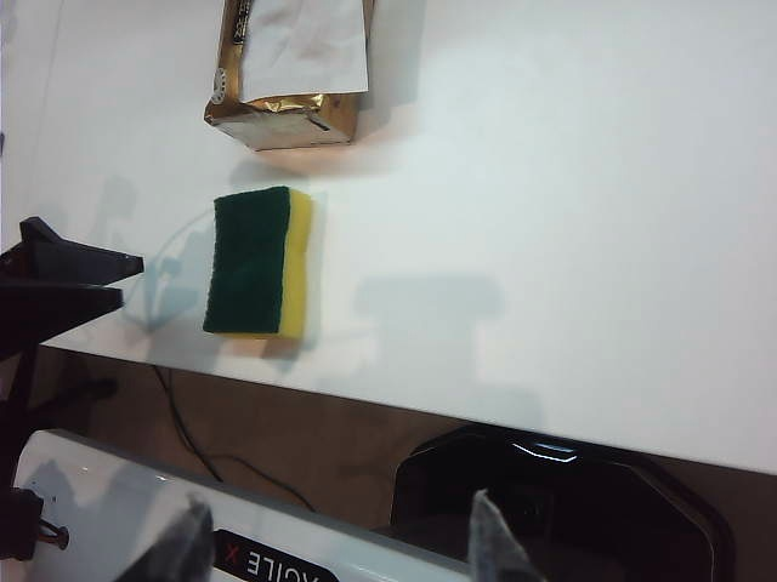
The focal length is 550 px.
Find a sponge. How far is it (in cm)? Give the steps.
Location: (257, 261)
Opposite edges: (253, 335), (264, 189)
Apparent span = sqrt((264 - 253)^2 + (335 - 189)^2) = 146 px
Physical span: about 10.3 cm
Depth = focal length * physical span / apparent span = 550 * 10.3 / 146 = 38.8 cm
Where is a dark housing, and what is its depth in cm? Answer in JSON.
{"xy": [559, 497], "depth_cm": 92.1}
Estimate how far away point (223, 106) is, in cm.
37.7
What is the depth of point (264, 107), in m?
0.360
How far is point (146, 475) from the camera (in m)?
0.457
